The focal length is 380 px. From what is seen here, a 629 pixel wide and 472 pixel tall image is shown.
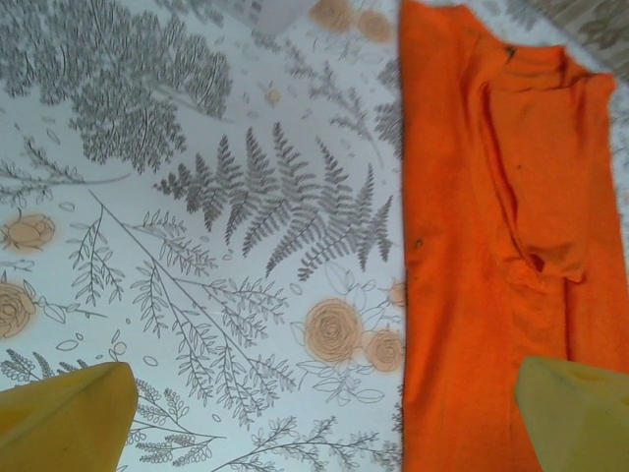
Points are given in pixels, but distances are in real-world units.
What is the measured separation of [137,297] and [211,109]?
121 mm

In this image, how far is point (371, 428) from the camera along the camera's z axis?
24.1cm

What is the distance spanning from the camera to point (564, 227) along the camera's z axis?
0.343 meters

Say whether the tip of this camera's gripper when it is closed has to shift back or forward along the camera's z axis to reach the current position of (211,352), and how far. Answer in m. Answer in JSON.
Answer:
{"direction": "forward", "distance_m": 0.119}

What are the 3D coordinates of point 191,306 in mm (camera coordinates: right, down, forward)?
(-71, 39, 213)

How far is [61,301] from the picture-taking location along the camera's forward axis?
0.623 ft

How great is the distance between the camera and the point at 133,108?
221 millimetres

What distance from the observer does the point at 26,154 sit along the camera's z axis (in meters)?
0.196

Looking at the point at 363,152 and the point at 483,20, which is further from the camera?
the point at 483,20

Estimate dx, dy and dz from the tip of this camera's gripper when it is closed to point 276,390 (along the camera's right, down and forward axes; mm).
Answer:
(-26, 56, 129)

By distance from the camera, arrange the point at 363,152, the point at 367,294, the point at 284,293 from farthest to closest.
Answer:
the point at 363,152
the point at 367,294
the point at 284,293

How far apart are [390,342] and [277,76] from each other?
197 millimetres

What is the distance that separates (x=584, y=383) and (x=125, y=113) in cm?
23.9

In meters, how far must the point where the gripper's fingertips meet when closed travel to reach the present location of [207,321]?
0.138

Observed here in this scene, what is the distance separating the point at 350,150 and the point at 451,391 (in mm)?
182

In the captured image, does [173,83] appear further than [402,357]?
No

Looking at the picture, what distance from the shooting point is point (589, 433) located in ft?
0.227

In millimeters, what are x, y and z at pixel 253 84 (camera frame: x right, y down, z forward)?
(-43, -101, 254)

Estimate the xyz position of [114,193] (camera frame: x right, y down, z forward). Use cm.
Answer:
(-11.2, -2.4, 20.9)

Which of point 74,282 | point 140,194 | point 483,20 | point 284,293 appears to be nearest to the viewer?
point 74,282

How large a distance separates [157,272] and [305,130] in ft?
0.436

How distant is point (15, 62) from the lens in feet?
0.661

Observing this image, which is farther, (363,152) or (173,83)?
(363,152)

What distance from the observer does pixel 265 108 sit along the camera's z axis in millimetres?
254

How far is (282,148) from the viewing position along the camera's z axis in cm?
25.3

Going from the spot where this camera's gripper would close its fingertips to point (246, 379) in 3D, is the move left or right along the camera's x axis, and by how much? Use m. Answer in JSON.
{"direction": "left", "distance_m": 0.043}

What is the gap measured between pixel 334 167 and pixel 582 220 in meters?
0.252
